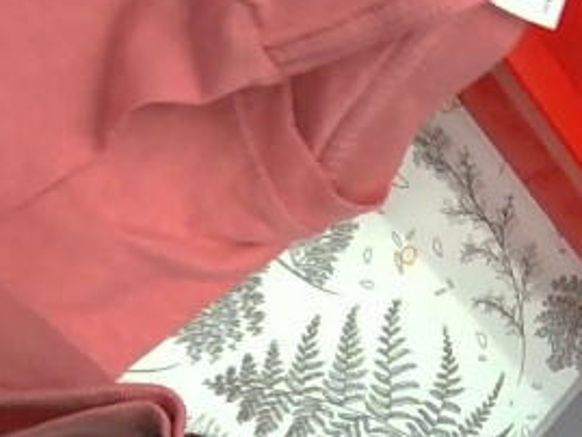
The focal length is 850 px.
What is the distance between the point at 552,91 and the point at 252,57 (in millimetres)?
95

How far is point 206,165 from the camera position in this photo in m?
0.28

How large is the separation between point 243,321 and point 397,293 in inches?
2.75

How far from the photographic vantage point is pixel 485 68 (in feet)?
0.85

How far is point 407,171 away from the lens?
356mm

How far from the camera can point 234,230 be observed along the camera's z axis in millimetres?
288

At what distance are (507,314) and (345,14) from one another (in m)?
0.20

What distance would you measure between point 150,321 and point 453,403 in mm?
162

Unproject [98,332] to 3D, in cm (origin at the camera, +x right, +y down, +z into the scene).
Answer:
(-6.6, 3.9, 28.4)

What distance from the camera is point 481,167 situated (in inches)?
14.61

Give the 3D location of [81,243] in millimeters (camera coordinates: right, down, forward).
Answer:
(-68, 8, 272)

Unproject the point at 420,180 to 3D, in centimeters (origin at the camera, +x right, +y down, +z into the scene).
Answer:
(5.1, -1.4, 36.0)

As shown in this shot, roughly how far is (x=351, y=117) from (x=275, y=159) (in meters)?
0.03

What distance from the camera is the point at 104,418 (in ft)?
0.46

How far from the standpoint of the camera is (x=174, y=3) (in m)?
0.26

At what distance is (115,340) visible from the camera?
0.29 m

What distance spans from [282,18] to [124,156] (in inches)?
2.64

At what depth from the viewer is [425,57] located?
10.04 inches
